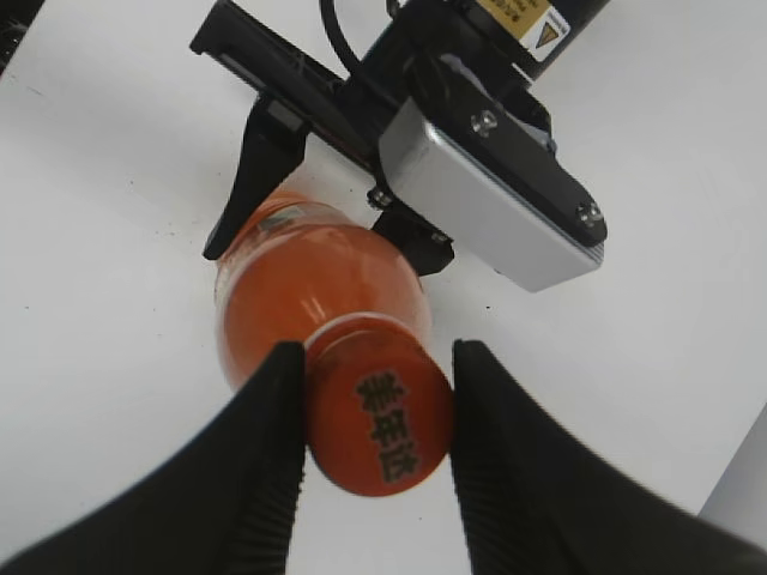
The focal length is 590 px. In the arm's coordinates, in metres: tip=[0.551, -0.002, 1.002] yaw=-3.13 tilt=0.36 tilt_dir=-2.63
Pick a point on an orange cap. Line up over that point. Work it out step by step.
Orange cap: at (379, 398)
Where the gripper would land: (380, 389)
Gap right in the image ≈ -0.005 m
Gap up in the image ≈ 0.004 m
Image right, in the arm's axes = (cos(yaw), sin(yaw)) = (cos(-3.13), sin(-3.13)) = (-1.000, -0.012)
Image up, in the arm's axes = (-sin(yaw), cos(yaw)) = (0.012, -1.000)
Move = gap right · image right + gap up · image up = -0.005 · (-1.000, -0.012) + 0.004 · (0.012, -1.000) = (0.005, -0.004) m
Goal = tip + move = (0.551, -0.002) + (0.005, -0.004) = (0.556, -0.006) m
Distance to move = √(0.005² + (-0.004)²) = 0.006 m
Already lined up (within 0.02 m)? 0.006 < 0.02, so yes
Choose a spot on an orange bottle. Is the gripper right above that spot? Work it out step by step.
Orange bottle: at (307, 276)
Where the gripper would land: (380, 389)
Gap right in the image ≈ -0.007 m
Gap up in the image ≈ 0.015 m
Image right, in the arm's axes = (cos(yaw), sin(yaw)) = (cos(-3.13), sin(-3.13)) = (-1.000, -0.012)
Image up, in the arm's axes = (-sin(yaw), cos(yaw)) = (0.012, -1.000)
Move = gap right · image right + gap up · image up = -0.007 · (-1.000, -0.012) + 0.015 · (0.012, -1.000) = (0.007, -0.015) m
Goal = tip + move = (0.551, -0.002) + (0.007, -0.015) = (0.558, -0.017) m
Distance to move = √(0.007² + (-0.015)²) = 0.017 m
Lined up (within 0.02 m)? 0.017 < 0.02, so yes
